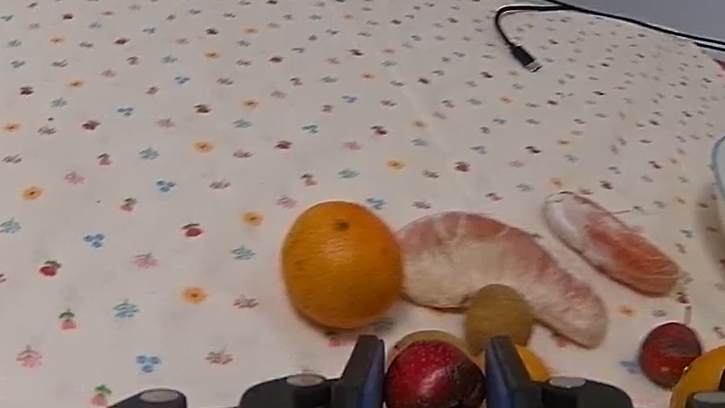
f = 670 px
Query: If a flashlight at the small orange fruit near (343,273) were aimed straight at the small red fruit near (671,346), which way across the photo would its beam point, right or left?
Result: Right
Query: If I want to set a napkin beside the small red fruit near (671,346) on the side facing the small orange fruit near (343,273), which side of the small red fruit near (671,346) is that in the image, left or right?
Result: Left
Query: If y grows downward from the top of the photo, does the small orange fruit near (343,273) have a smaller y than the small red fruit near (671,346)?
Result: Yes
